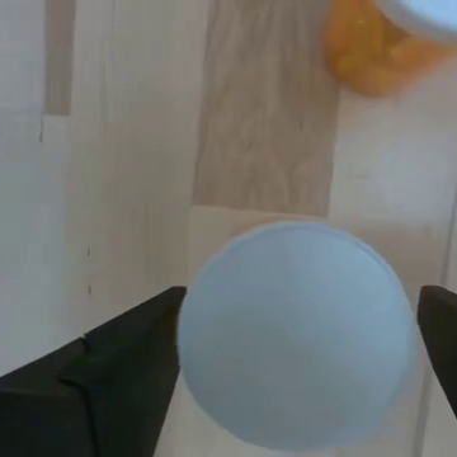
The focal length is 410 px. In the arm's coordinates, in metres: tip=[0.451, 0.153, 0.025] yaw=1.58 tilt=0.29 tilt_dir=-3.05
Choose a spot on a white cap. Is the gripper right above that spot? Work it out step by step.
White cap: at (298, 323)
Spot straight below the gripper: (305, 300)
Offset right in the picture ~ -0.003 m
Offset up in the picture ~ 0.004 m
Picture right, in the arm's axes = (cos(yaw), sin(yaw)) = (cos(1.58), sin(1.58)) = (-0.009, 1.000)
Picture up, in the arm's axes = (-sin(yaw), cos(yaw)) = (-1.000, -0.009)
Move = offset right * picture right + offset up * picture up = -0.003 * (-0.009, 1.000) + 0.004 * (-1.000, -0.009) = (-0.004, -0.003) m
New position = tip + move = (0.451, 0.153) + (-0.004, -0.003) = (0.447, 0.150) m
Distance to move = sqrt((-0.004)**2 + (-0.003)**2) = 0.005 m
Lined up (within 0.02 m)? 0.005 < 0.02, so yes
